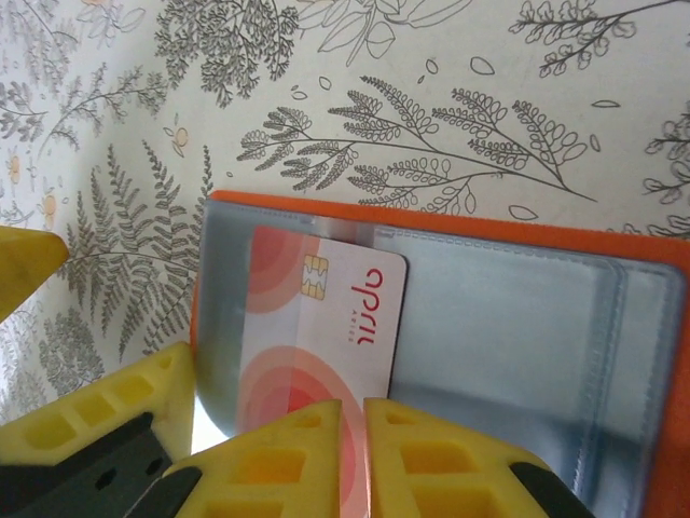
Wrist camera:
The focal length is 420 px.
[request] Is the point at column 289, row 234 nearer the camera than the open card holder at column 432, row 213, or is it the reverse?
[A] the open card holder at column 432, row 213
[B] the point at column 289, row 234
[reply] A
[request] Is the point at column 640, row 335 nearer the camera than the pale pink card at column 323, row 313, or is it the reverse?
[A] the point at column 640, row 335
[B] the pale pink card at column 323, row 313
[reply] A
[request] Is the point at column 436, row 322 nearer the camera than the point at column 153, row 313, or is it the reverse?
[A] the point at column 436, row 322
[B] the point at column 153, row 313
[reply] A
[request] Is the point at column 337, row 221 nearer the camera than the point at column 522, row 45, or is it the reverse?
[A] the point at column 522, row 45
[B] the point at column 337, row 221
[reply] A
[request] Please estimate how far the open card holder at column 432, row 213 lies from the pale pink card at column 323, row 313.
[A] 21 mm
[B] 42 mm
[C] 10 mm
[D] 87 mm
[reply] B
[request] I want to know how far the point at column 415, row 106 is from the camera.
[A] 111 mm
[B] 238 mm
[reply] A
